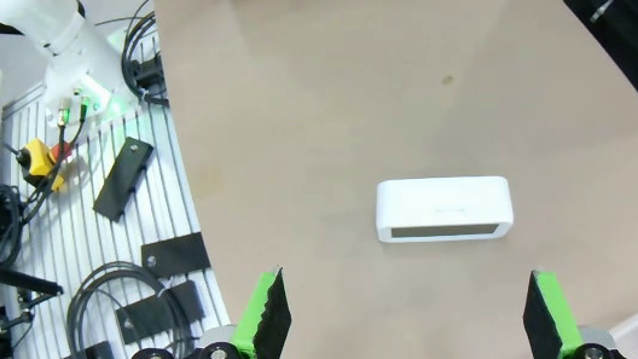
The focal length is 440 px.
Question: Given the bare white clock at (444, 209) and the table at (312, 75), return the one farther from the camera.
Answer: The table sits farther back.

